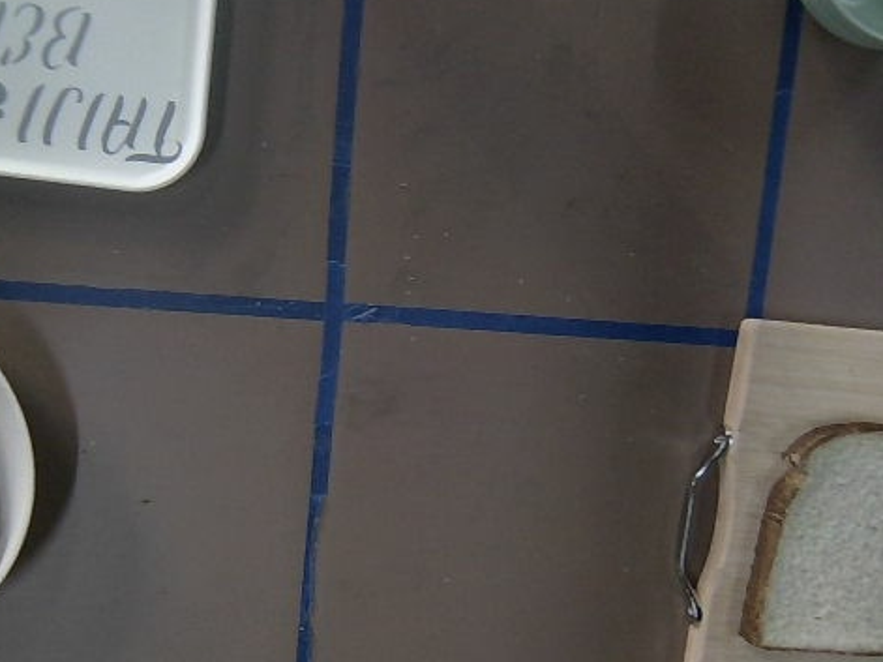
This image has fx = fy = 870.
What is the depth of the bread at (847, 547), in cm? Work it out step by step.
True size ≈ 13.2 cm
Endpoints: (828, 651), (870, 424)
Apparent size = √((870 - 828)² + (651 - 424)²) = 231 px
Depth = focal length · true size / apparent size = 870 · 13.2 / 231 = 49.7 cm
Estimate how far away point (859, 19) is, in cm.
44.7
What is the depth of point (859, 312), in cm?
49.5
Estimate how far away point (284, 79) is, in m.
0.442
